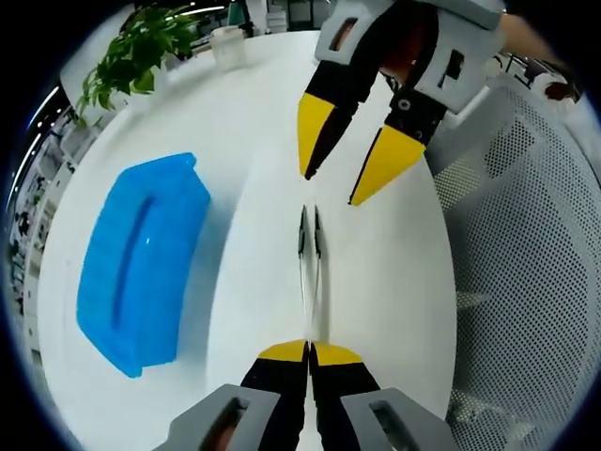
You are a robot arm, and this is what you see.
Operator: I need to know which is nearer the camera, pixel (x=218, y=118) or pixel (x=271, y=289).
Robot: pixel (x=271, y=289)
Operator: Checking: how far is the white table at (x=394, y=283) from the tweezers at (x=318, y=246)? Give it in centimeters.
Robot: 6.4
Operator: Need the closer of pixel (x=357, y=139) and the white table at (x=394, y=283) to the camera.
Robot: white table at (x=394, y=283)
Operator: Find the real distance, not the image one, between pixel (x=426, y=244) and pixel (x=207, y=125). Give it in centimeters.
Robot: 31.6
